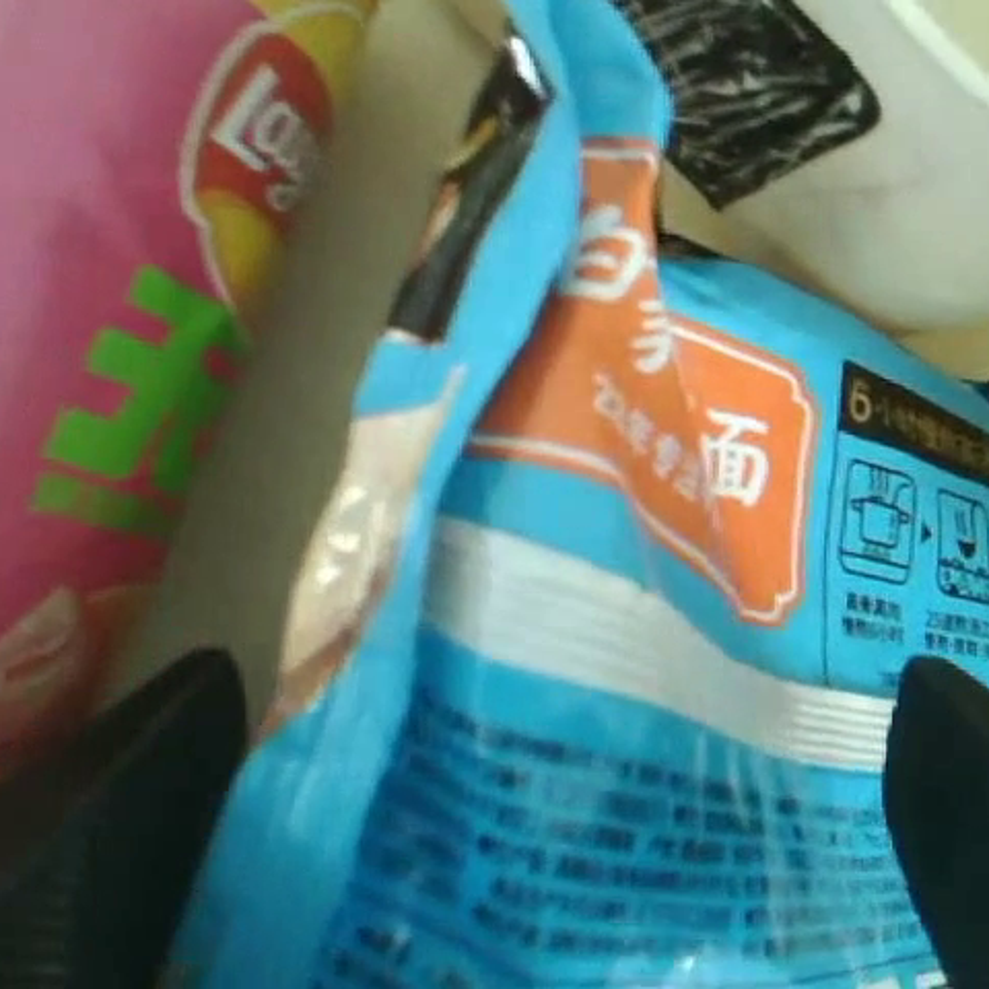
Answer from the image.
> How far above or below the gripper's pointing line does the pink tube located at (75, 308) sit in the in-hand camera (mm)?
It's 47 mm up.
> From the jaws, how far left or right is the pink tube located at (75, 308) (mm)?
Estimate: 56 mm left.
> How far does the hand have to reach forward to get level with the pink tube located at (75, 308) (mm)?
It's 11 mm.
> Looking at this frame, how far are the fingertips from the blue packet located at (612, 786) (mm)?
Distance is 26 mm.
